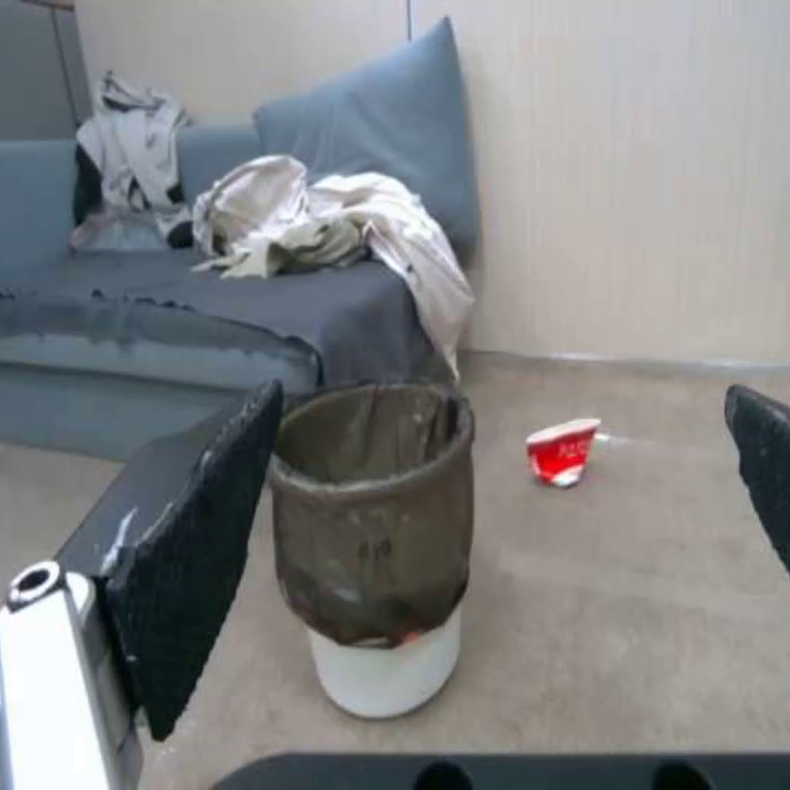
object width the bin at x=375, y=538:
21.9 centimeters.
